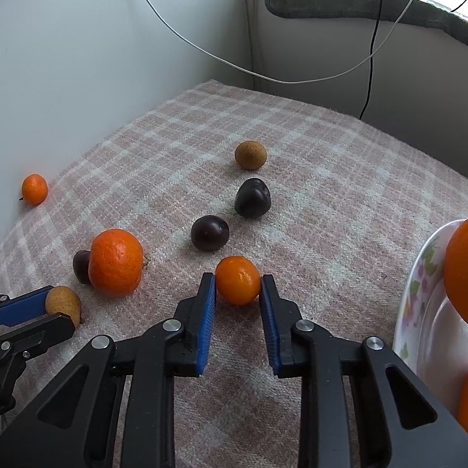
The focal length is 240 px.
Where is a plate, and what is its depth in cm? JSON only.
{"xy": [423, 286], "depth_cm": 9.0}
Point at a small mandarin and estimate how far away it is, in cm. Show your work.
Pixel: (237, 280)
Edges: (237, 256), (237, 306)
Apparent size = 306 - 256 = 50 px
Real size: about 2.5 cm
Distance from the camera = focal length * real size / apparent size = 240 * 2.5 / 50 = 12.0 cm
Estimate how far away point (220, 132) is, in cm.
23.5
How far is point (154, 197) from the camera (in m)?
0.184
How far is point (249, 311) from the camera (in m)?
0.121
